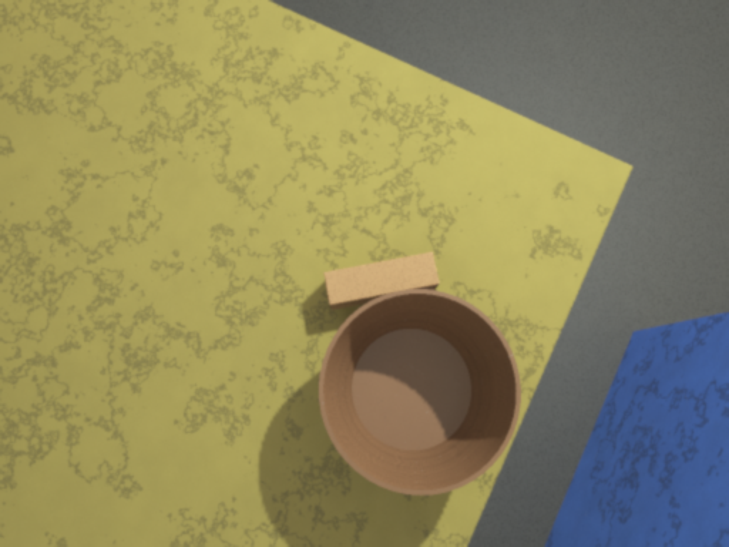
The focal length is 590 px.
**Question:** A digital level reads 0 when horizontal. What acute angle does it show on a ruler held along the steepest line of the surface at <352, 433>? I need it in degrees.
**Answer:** 74

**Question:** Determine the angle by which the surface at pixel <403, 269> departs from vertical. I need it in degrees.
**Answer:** 90

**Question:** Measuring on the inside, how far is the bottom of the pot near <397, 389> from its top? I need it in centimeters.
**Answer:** 9.5

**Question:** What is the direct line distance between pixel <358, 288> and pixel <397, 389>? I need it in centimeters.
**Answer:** 11.7

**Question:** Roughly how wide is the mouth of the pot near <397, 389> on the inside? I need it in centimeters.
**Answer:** 17.4

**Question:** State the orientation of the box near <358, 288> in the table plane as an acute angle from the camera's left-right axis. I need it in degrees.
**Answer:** 11

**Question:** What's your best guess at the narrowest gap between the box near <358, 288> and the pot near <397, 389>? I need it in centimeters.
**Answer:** 1.8

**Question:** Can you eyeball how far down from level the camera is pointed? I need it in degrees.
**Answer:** 79

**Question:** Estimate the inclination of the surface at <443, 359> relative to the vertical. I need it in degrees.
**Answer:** 90

